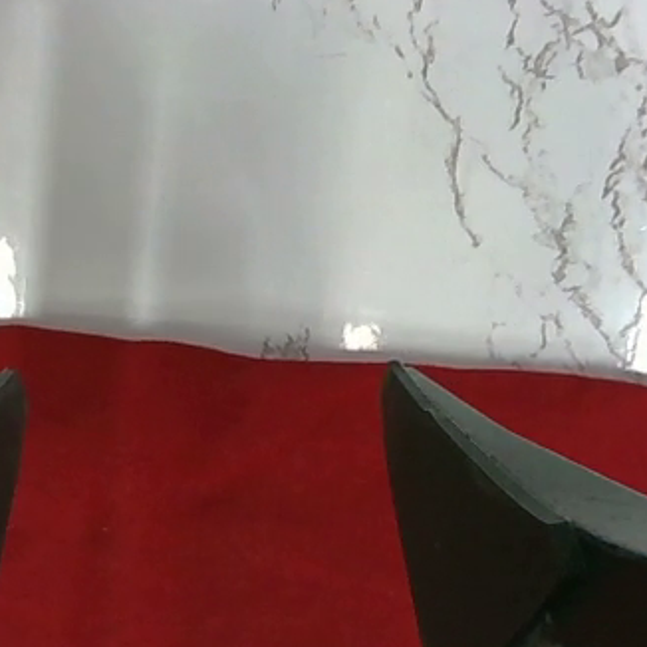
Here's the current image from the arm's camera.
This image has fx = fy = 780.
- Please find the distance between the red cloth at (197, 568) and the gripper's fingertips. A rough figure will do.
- 7 centimetres
